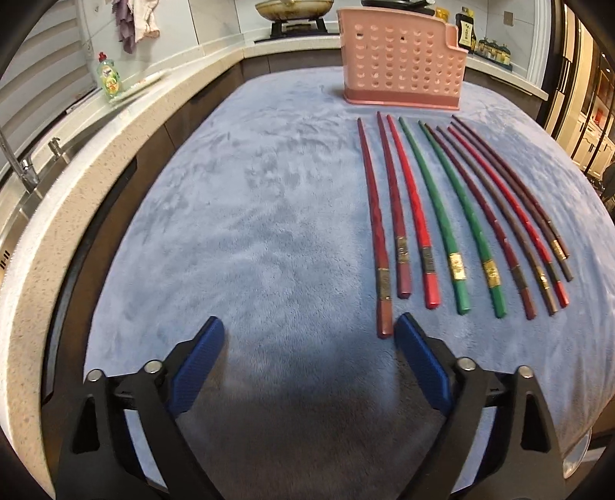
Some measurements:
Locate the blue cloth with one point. (250, 215)
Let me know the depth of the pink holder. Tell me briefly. From the lens, the pink holder is about 222 mm away.
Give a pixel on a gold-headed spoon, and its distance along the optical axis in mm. I don't see the gold-headed spoon anywhere in the frame.
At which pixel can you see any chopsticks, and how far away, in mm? (469, 215), 149 mm
